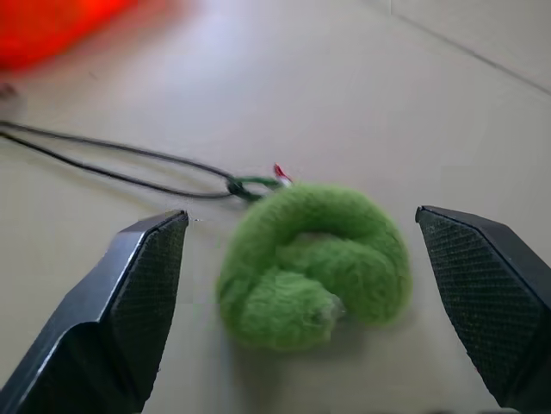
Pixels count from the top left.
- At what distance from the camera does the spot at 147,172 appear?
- 15.4 cm
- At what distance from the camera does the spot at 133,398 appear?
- 6.5 cm
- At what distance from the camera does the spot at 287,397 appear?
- 10.1 cm
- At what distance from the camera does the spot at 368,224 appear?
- 11.6 cm
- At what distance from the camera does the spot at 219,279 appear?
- 10.6 cm
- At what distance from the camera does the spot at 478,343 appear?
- 7.2 cm
